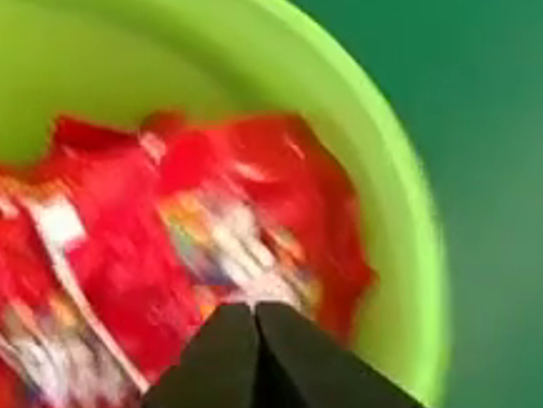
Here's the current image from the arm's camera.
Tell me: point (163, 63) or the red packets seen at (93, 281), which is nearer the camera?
red packets seen at (93, 281)
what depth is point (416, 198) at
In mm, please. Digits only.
168
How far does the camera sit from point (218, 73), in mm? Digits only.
200
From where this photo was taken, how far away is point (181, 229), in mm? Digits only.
165
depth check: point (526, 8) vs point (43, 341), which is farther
point (526, 8)
